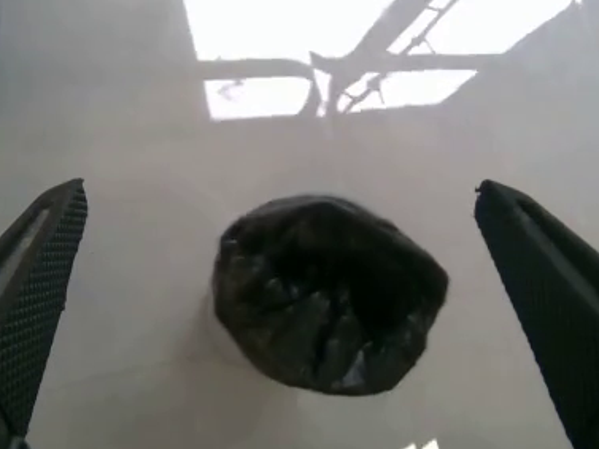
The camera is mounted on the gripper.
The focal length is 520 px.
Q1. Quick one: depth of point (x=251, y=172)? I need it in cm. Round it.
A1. 82

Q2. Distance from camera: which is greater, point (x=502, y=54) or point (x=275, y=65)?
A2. point (x=502, y=54)

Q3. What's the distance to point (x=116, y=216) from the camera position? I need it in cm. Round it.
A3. 73

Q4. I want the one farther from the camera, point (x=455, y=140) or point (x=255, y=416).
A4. point (x=455, y=140)

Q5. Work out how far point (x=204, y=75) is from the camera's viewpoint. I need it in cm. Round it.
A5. 83

